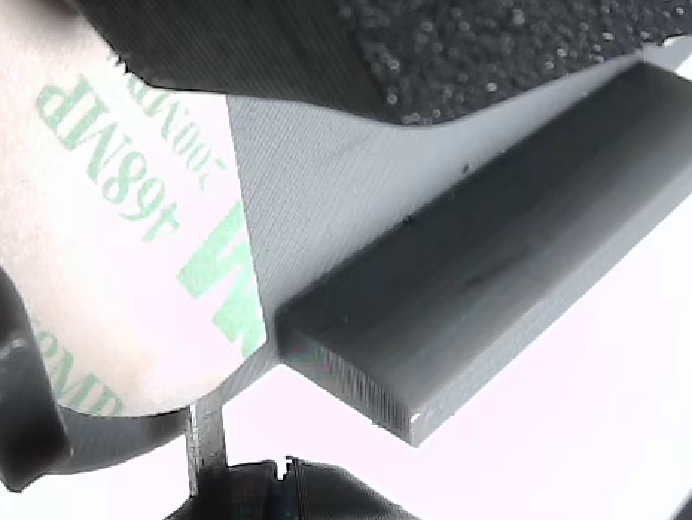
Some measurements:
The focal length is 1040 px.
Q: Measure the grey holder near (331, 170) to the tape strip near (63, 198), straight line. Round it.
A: around 4 centimeters
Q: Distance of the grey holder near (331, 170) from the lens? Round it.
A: around 12 centimeters
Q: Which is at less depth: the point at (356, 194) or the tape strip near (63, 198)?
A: the tape strip near (63, 198)
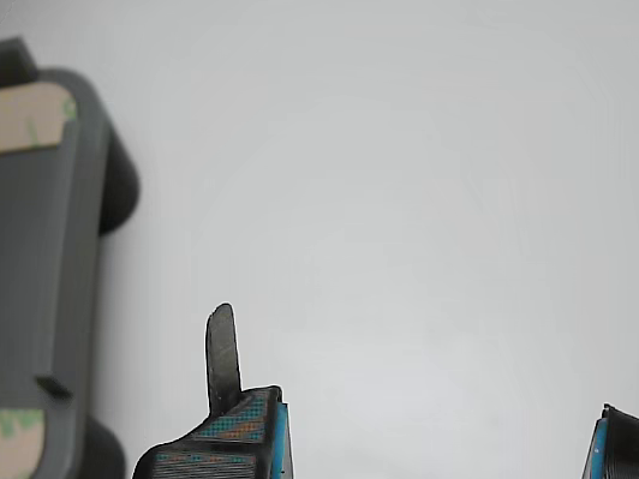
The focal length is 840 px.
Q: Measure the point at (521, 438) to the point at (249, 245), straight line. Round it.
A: around 12 centimeters
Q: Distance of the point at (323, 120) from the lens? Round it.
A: around 32 centimeters
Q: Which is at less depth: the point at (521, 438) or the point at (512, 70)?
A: the point at (521, 438)
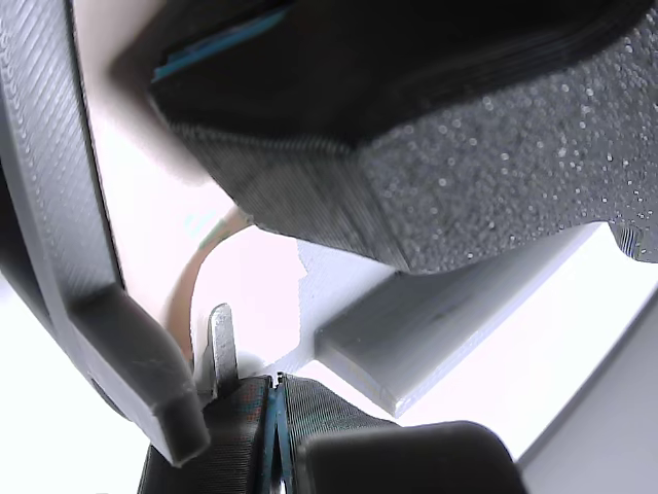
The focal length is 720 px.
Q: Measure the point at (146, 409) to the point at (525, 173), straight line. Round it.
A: around 5 centimeters
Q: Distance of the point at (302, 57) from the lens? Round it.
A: around 6 centimeters
